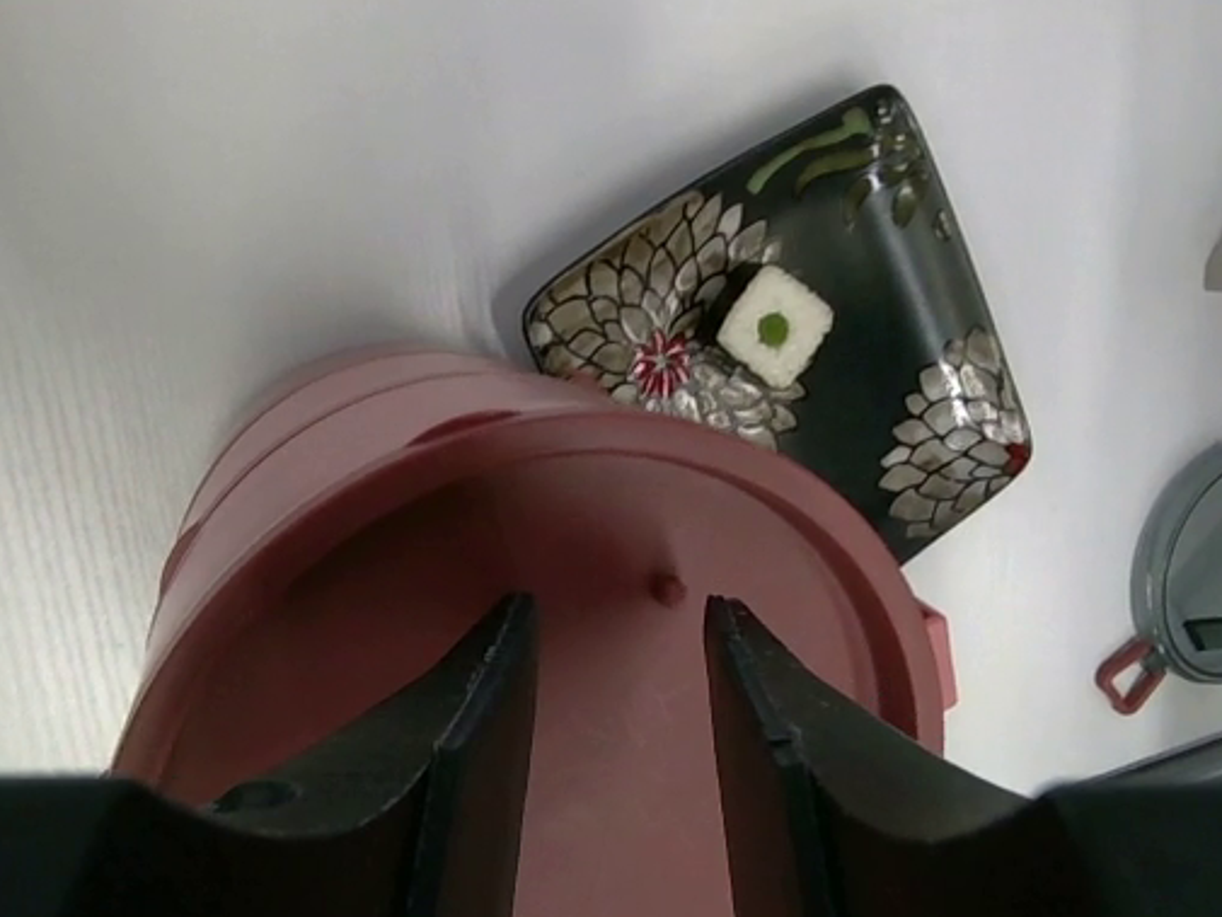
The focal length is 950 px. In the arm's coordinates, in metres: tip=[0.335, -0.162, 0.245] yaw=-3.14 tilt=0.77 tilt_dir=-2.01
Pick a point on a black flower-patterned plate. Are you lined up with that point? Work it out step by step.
Black flower-patterned plate: pixel (903, 414)
Spot straight below the gripper: (605, 602)
Error right in the picture ≈ 0.225 m
Error up in the picture ≈ 0.007 m
Picture right, in the arm's axes = (cos(yaw), sin(yaw)) = (cos(-3.14), sin(-3.14)) = (-1.000, -0.002)
Picture up, in the arm's axes = (-sin(yaw), cos(yaw)) = (0.002, -1.000)
Move = error right × picture right + error up × picture up = 0.225 × (-1.000, -0.002) + 0.007 × (0.002, -1.000) = (-0.225, -0.007) m
Target = tip + move = (0.335, -0.162) + (-0.225, -0.007) = (0.110, -0.169) m
Distance to move = √((-0.225)² + (-0.007)²) = 0.225 m
Lined up (within 0.02 m)? 0.225 ≥ 0.02, so no
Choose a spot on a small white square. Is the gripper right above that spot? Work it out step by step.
Small white square: pixel (777, 320)
Spot straight below the gripper: (605, 602)
Error right in the picture ≈ 0.144 m
Error up in the picture ≈ 0.048 m
Picture right, in the arm's axes = (cos(yaw), sin(yaw)) = (cos(-3.14), sin(-3.14)) = (-1.000, -0.002)
Picture up, in the arm's axes = (-sin(yaw), cos(yaw)) = (0.002, -1.000)
Move = error right × picture right + error up × picture up = 0.144 × (-1.000, -0.002) + 0.048 × (0.002, -1.000) = (-0.144, -0.048) m
Target = tip + move = (0.335, -0.162) + (-0.144, -0.048) = (0.191, -0.210) m
Distance to move = √((-0.144)² + (-0.048)²) = 0.152 m
Lined up (within 0.02 m)? 0.152 ≥ 0.02, so no
